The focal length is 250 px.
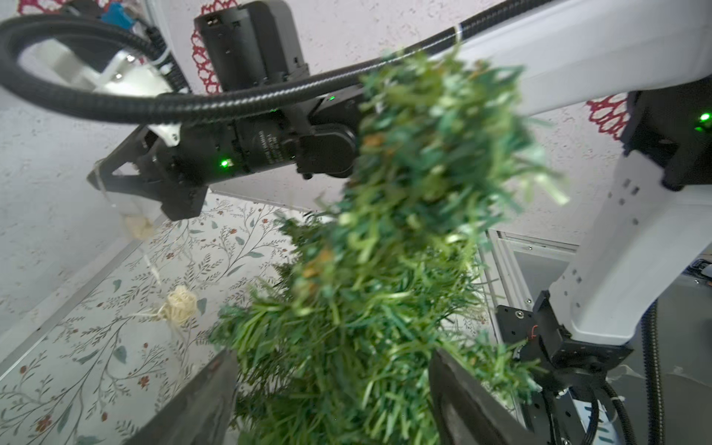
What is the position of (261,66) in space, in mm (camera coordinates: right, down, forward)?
(-56, -105, 182)

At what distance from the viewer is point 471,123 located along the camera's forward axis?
0.061 metres

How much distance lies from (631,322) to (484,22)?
12.20 inches

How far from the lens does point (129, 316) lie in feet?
1.335

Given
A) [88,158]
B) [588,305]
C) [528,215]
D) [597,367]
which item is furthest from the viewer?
[528,215]

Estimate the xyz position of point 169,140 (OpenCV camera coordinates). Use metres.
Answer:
(-0.137, -0.061, 0.202)

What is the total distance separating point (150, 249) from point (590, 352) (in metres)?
0.709

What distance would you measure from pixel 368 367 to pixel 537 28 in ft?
0.699

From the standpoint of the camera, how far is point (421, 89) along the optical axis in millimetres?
68

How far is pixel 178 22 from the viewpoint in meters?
0.500

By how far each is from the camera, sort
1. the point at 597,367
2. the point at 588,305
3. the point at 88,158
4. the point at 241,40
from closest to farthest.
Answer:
the point at 241,40 < the point at 588,305 < the point at 597,367 < the point at 88,158

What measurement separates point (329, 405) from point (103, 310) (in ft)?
1.567

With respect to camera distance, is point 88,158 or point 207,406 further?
point 88,158

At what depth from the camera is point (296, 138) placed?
0.650 ft

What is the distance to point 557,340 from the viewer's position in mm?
299

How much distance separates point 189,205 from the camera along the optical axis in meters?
0.219

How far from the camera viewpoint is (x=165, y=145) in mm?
205

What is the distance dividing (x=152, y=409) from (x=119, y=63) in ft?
1.237

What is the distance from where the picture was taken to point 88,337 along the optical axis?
0.380 m

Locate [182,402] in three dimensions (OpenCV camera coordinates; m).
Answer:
(-0.040, 0.044, 0.064)

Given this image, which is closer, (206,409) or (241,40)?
(206,409)

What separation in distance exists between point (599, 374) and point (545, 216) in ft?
1.209

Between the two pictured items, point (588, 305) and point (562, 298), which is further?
point (562, 298)
